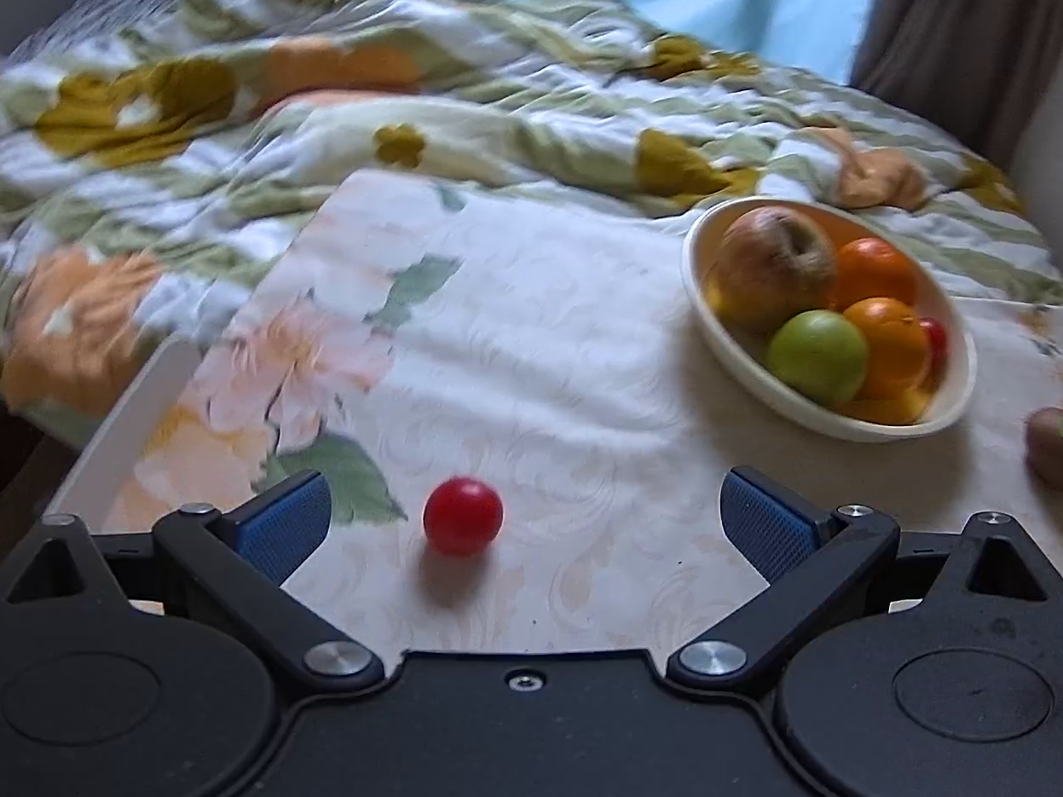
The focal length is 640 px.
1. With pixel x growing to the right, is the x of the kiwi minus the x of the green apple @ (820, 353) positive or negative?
positive
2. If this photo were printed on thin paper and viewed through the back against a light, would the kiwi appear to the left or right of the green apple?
left
